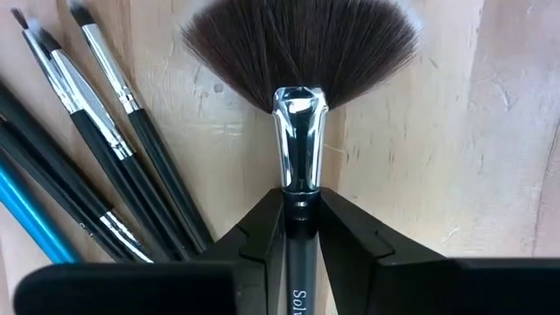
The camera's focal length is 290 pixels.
Q: If the gripper drifted off the fan brush near column 297, row 52 and ended up over the blue pencil near column 36, row 218, which way did it drift, right or left?
A. right B. left
A: B
Q: If you extend the line from the fan brush near column 297, row 52 through the blue pencil near column 36, row 218 beyond the blue pencil near column 36, row 218, does it keep heading right or left horizontally?
A. right B. left
A: B
Q: Turn the image a quarter turn counterclockwise. Which of the blue pencil near column 36, row 218 or the fan brush near column 297, row 52 would then be further left?
A. the blue pencil B. the fan brush
A: B
